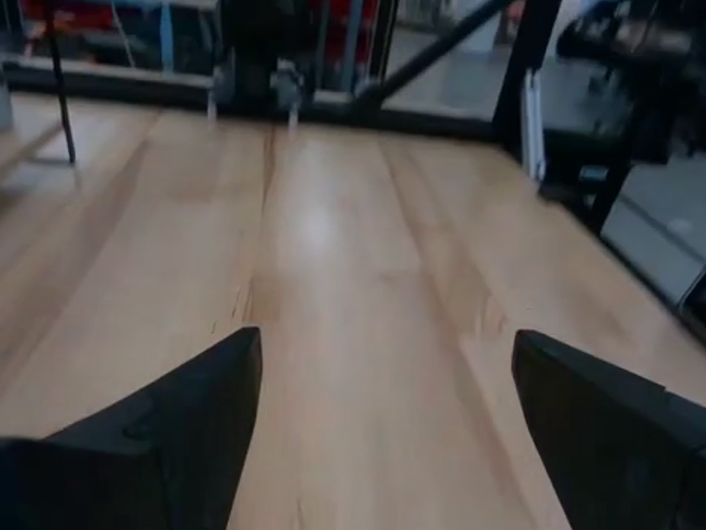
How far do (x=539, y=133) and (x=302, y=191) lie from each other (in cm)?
35.9

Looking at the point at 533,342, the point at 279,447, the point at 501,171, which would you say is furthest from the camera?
the point at 501,171

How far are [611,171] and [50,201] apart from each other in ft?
2.448

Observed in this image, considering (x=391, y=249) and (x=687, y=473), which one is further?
(x=391, y=249)

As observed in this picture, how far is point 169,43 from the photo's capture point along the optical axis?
9.377 ft

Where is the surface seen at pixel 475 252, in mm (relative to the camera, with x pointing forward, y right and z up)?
(434, 109, 11)

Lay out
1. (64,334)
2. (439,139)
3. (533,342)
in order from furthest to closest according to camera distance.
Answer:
(439,139), (64,334), (533,342)

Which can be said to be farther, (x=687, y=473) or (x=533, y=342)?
(x=533, y=342)

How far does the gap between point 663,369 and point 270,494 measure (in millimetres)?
278

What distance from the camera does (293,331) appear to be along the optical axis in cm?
31.0

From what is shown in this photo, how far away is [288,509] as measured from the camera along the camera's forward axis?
0.212 meters

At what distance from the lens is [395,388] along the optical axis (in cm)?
28.1

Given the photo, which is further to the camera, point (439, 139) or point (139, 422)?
point (439, 139)

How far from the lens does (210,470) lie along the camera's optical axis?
0.071 metres

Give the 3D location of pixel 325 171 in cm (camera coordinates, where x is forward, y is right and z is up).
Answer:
(54.0, -3.1, 10.3)

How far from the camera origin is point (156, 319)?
0.301 m

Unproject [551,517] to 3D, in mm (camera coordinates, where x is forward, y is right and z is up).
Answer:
(226, 93, -119)

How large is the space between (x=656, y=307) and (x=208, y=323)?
354 mm

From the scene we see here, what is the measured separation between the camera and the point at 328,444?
242 mm

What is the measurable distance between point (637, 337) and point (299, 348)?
252mm

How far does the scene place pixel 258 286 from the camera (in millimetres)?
346

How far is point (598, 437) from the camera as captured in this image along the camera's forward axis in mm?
79

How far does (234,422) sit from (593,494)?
61 millimetres
